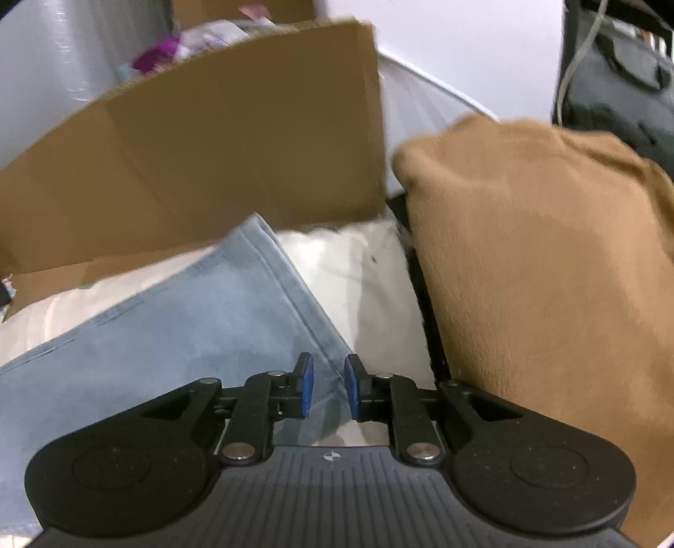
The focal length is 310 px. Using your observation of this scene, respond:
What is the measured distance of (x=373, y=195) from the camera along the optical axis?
0.30 meters

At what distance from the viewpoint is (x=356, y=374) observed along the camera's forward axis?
11.6 cm

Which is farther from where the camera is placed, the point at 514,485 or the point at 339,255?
the point at 339,255

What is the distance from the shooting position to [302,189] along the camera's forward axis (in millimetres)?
291

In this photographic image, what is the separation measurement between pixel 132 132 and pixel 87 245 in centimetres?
23.1

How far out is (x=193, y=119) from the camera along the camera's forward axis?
8.71 inches

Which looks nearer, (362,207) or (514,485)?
(514,485)

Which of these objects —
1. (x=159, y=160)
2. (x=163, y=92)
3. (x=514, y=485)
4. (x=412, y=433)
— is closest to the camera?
(x=514, y=485)

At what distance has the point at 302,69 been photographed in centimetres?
19.4

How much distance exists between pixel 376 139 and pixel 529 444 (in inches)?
10.08

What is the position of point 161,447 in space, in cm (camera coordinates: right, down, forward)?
(-3.8, 3.5, 5.6)

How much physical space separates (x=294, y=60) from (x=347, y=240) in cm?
16.5

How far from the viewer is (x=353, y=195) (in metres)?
0.30

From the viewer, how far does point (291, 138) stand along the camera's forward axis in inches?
9.67

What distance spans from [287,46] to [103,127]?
0.628 ft

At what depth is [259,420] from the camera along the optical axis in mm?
73

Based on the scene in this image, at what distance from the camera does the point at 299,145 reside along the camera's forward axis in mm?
252

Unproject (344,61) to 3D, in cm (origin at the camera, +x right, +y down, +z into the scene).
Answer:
(1.0, -16.8, 18.9)

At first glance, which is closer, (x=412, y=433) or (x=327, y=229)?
(x=412, y=433)

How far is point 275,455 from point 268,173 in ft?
0.86

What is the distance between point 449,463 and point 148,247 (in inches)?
15.97

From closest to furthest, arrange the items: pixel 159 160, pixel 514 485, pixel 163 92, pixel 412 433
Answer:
pixel 514 485 → pixel 412 433 → pixel 163 92 → pixel 159 160

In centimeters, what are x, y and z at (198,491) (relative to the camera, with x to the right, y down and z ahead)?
(-2.5, 3.7, 4.5)
